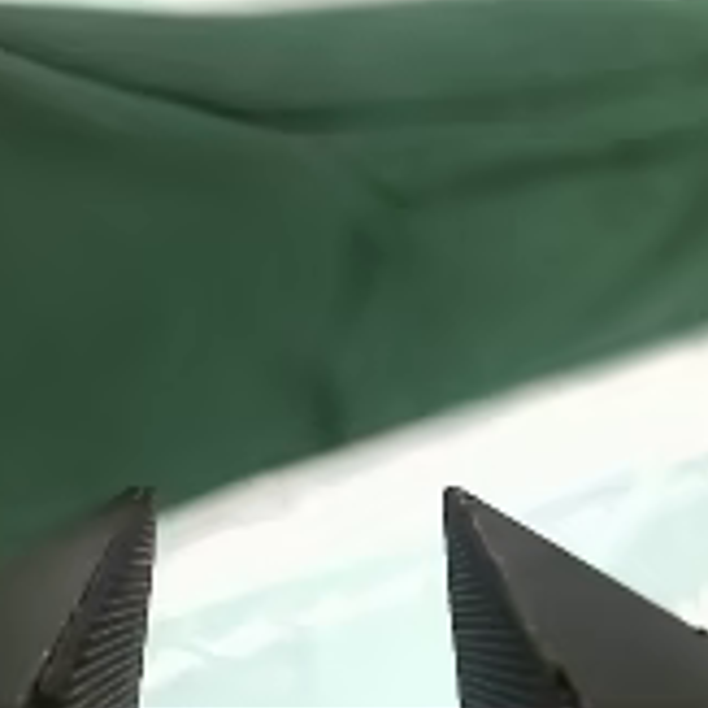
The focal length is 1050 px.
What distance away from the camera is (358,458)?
1.290 ft

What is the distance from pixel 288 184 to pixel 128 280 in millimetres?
71

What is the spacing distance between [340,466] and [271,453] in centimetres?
3.1

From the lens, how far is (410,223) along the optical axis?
0.41 metres

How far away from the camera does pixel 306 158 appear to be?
378mm

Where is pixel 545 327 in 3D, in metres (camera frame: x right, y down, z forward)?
(0.081, -0.011, 0.448)

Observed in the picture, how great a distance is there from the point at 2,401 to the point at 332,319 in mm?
124

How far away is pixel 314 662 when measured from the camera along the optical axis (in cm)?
38.3

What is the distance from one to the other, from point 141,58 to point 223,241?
0.07 m

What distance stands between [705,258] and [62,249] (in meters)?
0.32

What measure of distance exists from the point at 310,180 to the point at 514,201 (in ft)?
0.33

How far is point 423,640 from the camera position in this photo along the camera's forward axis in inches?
16.24

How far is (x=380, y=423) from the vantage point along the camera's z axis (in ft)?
1.31

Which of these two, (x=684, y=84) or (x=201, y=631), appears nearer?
(x=201, y=631)

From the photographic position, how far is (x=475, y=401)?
1.398 ft

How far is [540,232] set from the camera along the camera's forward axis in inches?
17.50

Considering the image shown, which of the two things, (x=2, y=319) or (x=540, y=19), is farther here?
(x=540, y=19)

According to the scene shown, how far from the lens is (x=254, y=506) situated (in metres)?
0.37

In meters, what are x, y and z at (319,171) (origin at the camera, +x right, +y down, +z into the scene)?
(-0.013, -0.067, 0.381)

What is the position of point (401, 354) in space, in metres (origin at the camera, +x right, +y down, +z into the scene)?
(0.018, 0.000, 0.404)

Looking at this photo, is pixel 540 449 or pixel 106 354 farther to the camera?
pixel 540 449
